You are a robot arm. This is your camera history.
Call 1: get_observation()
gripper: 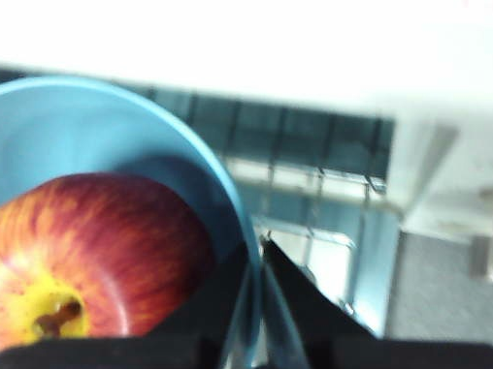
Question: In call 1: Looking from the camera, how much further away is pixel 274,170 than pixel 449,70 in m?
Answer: 0.167 m

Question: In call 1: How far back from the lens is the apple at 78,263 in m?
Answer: 0.109 m

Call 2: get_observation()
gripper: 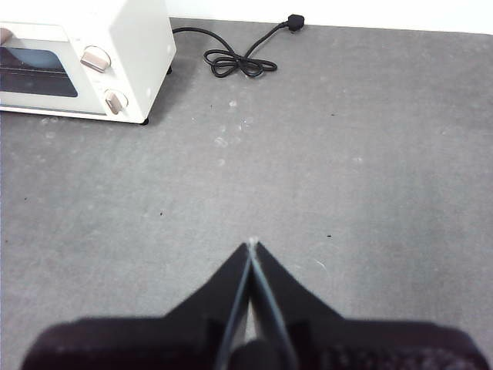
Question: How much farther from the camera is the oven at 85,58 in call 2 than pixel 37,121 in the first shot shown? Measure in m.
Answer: 0.327 m

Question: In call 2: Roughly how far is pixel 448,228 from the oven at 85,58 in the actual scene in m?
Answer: 0.557 m

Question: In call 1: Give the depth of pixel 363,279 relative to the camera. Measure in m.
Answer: 0.251 m

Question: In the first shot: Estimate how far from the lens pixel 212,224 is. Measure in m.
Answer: 0.151 m

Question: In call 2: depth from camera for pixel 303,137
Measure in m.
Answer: 0.601 m

